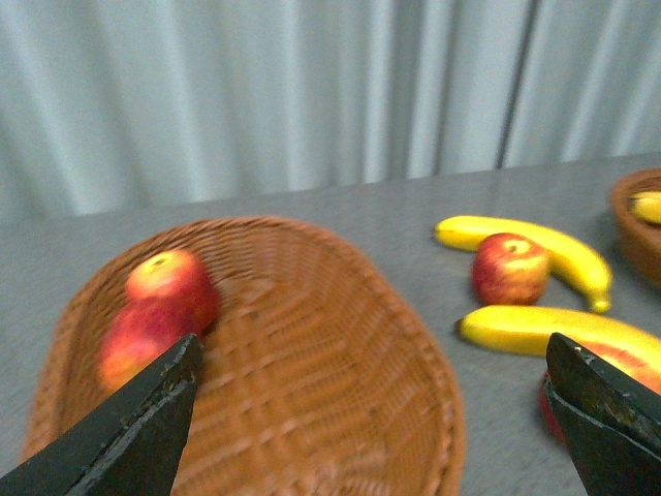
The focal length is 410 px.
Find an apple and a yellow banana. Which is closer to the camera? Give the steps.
Apple: at (510, 269), depth ≈ 36.3 cm
Yellow banana: at (646, 204), depth ≈ 48.3 cm
Depths: 36.3 < 48.3
Answer: apple
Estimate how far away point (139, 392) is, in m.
0.08
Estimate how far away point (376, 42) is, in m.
0.55
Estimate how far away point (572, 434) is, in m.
0.09
